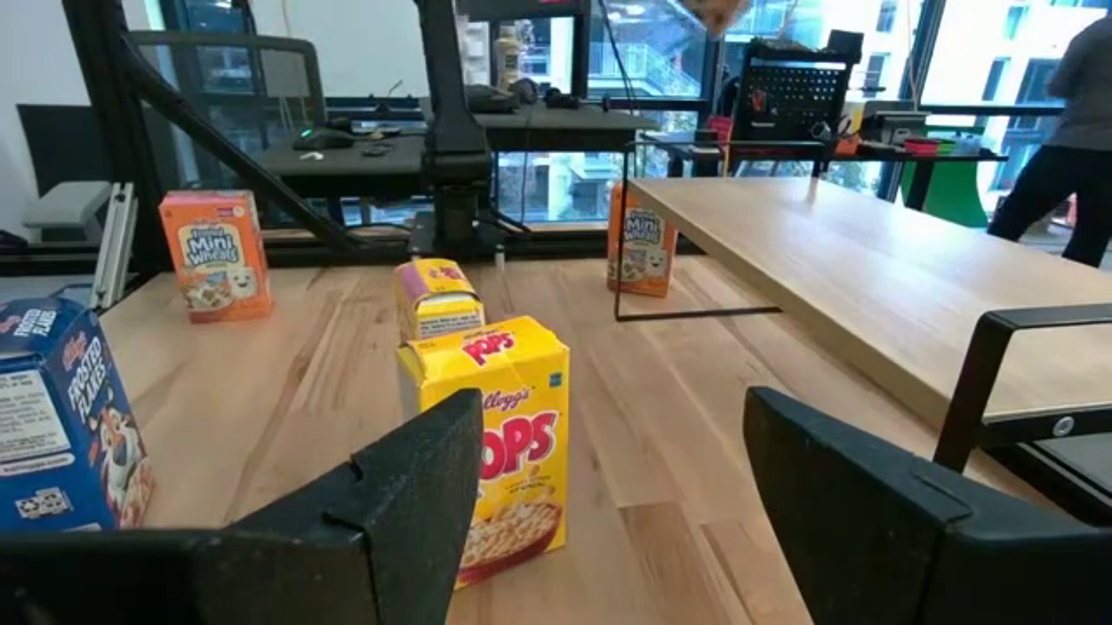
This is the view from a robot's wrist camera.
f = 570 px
Relative to the blue cereal box located at (x=75, y=466), is the camera's pointing error a rightward one?

yes

The blue cereal box located at (x=75, y=466) should sit in the middle of the final image. Trimming is not allowed, only adding canvas: which side, right or left?

left

